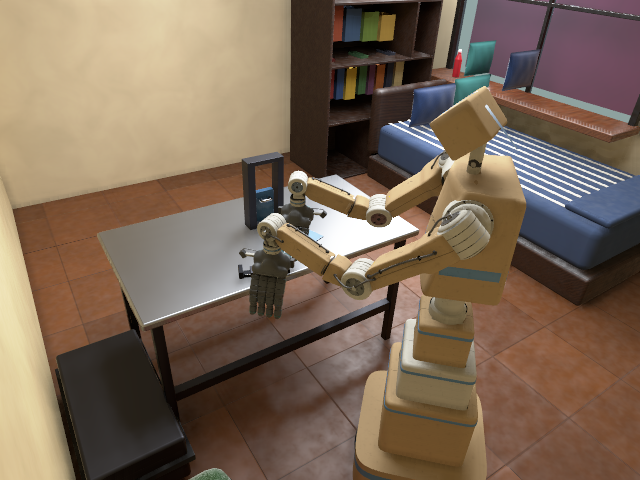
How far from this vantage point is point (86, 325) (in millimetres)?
2657

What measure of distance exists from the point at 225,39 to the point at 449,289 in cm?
331.9

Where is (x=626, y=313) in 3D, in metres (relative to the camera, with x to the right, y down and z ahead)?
(1.868, 0.448, 2.931)

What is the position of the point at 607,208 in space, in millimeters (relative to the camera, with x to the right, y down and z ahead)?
(1730, -190, 2893)

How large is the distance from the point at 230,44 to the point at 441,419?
11.229 ft

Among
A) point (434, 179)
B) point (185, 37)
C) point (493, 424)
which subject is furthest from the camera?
point (185, 37)

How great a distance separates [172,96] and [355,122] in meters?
1.627

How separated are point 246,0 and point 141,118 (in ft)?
4.192

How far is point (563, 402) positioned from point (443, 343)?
3.785ft

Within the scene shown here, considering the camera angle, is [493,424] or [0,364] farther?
[493,424]

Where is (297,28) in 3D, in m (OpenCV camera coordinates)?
(-0.184, -1.731, 3.936)

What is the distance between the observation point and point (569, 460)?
6.840 feet

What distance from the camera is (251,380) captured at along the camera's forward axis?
238.2 cm

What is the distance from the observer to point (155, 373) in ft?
6.872

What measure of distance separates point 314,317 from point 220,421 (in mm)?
828

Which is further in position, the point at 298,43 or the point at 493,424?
the point at 298,43

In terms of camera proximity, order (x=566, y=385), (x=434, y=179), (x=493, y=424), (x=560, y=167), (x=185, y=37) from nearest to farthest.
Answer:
(x=434, y=179) < (x=493, y=424) < (x=566, y=385) < (x=560, y=167) < (x=185, y=37)

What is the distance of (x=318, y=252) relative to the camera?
1.463 m

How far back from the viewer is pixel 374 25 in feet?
12.923

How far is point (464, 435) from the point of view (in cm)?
172.2

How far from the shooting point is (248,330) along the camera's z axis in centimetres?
267.5

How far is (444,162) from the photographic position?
5.206 feet

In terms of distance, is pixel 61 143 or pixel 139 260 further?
pixel 61 143
